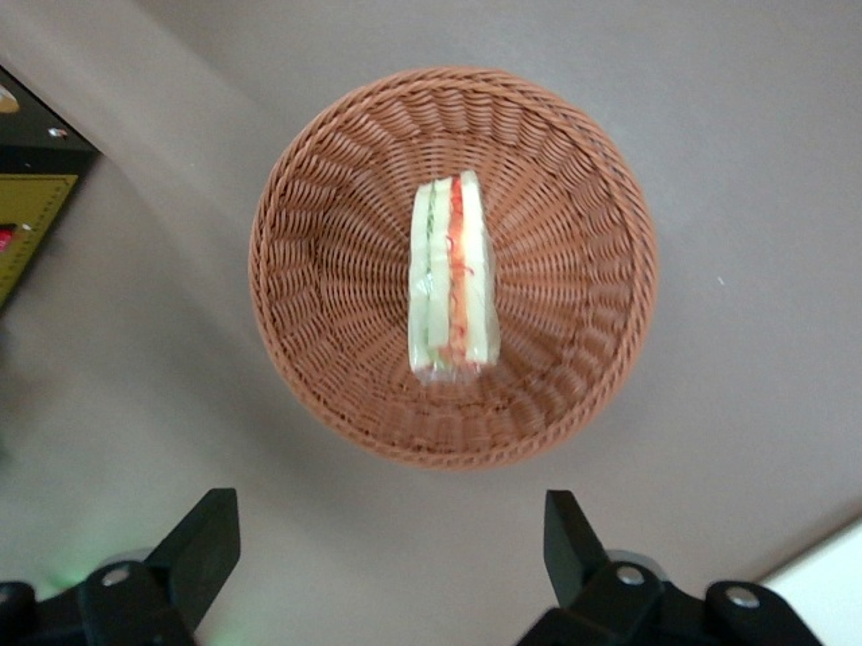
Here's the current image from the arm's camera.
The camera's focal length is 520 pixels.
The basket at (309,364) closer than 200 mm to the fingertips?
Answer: no
